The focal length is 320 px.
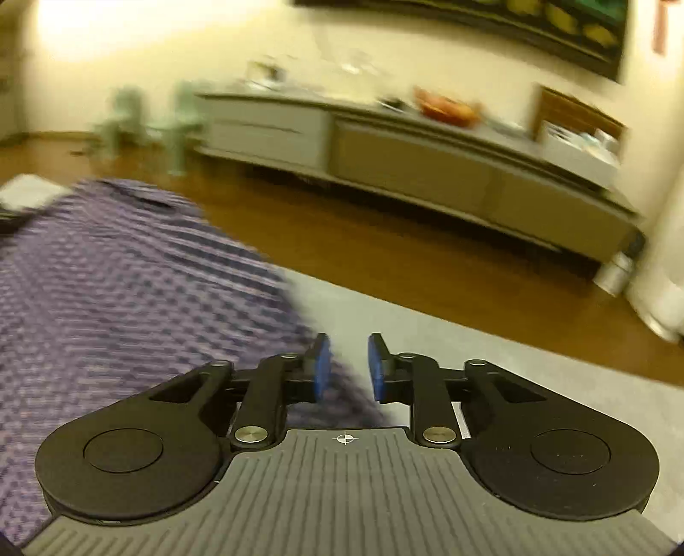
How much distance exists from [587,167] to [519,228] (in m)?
0.34

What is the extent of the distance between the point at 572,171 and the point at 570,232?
219mm

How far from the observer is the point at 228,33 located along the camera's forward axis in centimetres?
113.0

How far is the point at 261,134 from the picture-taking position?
43.55 inches

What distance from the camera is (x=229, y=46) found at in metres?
1.17

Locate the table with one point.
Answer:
(491,342)

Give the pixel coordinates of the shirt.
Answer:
(128, 291)

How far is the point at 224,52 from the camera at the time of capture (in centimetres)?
120.1

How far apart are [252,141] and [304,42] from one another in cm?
53.0

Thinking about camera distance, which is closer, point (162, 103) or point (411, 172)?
point (411, 172)

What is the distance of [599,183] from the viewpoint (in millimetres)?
811

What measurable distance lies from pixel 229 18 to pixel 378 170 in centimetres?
112.4

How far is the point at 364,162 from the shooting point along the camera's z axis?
3.410 ft

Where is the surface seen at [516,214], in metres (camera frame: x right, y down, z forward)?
(0.574, -0.221, 0.964)

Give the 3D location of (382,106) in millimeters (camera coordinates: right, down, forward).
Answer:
(121, -602, 990)

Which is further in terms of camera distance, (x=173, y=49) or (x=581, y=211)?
(x=173, y=49)

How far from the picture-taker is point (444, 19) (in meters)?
0.87

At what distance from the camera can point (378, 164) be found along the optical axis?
1.03 meters

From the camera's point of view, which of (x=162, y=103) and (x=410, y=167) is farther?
(x=162, y=103)
